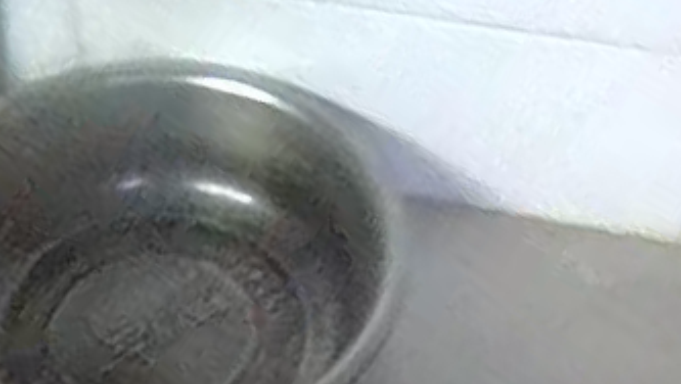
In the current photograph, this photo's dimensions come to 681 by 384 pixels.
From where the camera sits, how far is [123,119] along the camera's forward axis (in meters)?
0.838

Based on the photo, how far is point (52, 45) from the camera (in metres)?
0.916

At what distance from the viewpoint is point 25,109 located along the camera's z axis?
2.715 feet

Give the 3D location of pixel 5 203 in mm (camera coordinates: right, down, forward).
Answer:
(-246, 8, 824)

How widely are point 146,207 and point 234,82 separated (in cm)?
11.6

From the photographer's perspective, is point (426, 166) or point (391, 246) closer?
point (391, 246)

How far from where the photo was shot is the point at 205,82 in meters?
0.831

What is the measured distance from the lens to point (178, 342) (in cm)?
81.7

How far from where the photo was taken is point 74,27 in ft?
2.991

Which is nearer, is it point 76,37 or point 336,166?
point 336,166

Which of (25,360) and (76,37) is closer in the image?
(25,360)

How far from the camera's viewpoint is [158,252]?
2.779 feet

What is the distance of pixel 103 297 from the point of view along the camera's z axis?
2.718 feet

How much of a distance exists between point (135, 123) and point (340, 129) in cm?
15.6

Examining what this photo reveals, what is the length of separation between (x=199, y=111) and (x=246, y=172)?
0.057m

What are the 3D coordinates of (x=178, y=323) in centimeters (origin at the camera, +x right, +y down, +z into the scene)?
(-11.7, 9.6, 82.3)

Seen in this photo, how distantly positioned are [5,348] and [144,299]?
0.340ft

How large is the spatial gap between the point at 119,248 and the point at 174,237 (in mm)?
42

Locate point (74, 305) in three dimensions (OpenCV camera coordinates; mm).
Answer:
(-194, 83, 826)

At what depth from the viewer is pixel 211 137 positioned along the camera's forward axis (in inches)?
33.09

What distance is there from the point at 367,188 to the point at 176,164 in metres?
0.155
